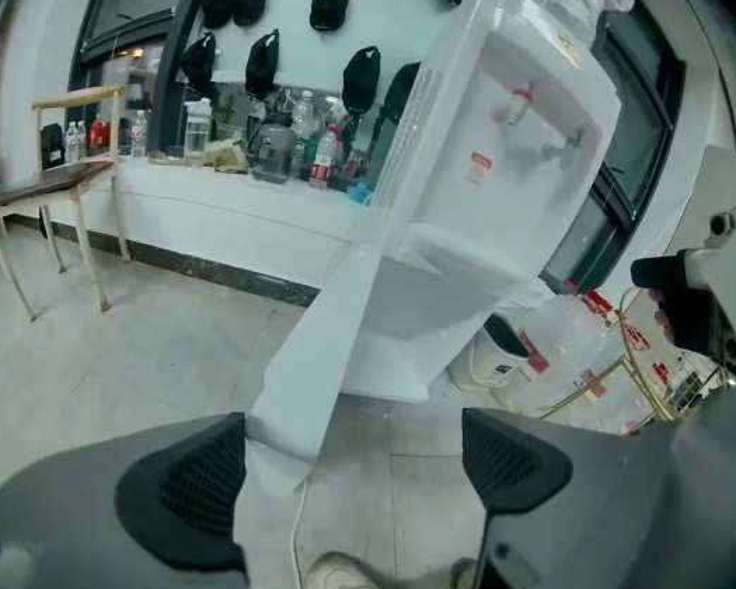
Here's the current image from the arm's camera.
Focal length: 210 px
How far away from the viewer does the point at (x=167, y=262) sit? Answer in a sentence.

The point at (x=167, y=262) lies at roughly 24.8 inches from the camera.

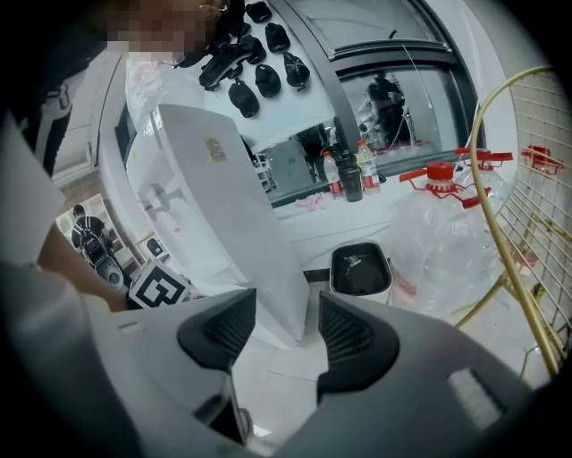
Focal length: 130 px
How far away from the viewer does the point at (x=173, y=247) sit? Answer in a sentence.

The point at (x=173, y=247) lies at roughly 14.3 inches from the camera.

